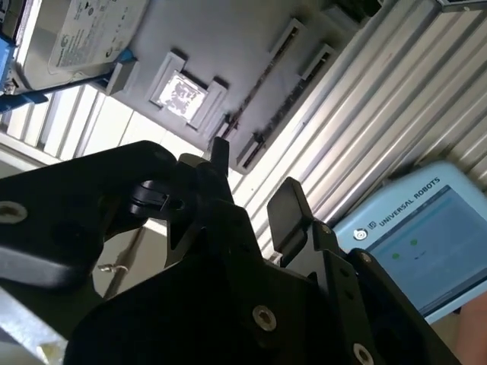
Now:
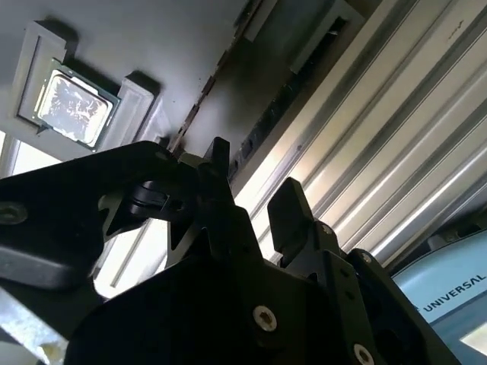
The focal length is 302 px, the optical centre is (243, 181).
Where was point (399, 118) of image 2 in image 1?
[361, 106]
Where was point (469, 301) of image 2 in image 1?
[407, 220]
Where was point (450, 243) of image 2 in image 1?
[394, 182]
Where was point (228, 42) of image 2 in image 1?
[268, 63]
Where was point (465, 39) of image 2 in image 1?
[394, 63]
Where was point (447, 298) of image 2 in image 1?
[394, 217]
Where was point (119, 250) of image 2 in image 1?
hidden
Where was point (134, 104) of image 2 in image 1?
[215, 95]
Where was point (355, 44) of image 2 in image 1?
[335, 64]
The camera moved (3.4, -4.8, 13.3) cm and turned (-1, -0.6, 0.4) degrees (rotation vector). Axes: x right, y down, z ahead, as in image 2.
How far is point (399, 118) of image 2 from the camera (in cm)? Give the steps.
In image 1: (361, 106)
Lens distortion: small
Without the rotation = (361, 106) rotated by (1, 0.6, -0.4) degrees = (365, 99)
Shift in x = 365 − 399 = -34 px
Pixels from centre = 365 − 243 = 122 px
Depth = (focal length × move right − pixels from centre × move ahead) / shift = (302 × 3.4 − 122 × 13.3) / (-34) = (1026.8 − 1622.6) / (-34) = -595.8 / (-34) = 17.5 cm
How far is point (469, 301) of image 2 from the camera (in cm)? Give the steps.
In image 1: (407, 220)
Lens distortion: small
Without the rotation = (407, 220) rotated by (1, 0.6, -0.4) degrees = (411, 214)
Shift in y = 214 − 301 = -87 px
Pixels from centre = 214 − 181 = 33 px
Depth = (focal length × move down − pixels from centre × move ahead) / shift = (302 × (-4.8) − 33 × 13.3) / (-87) = (-1449.6 − 438.9) / (-87) = -1888.5 / (-87) = 21.7 cm
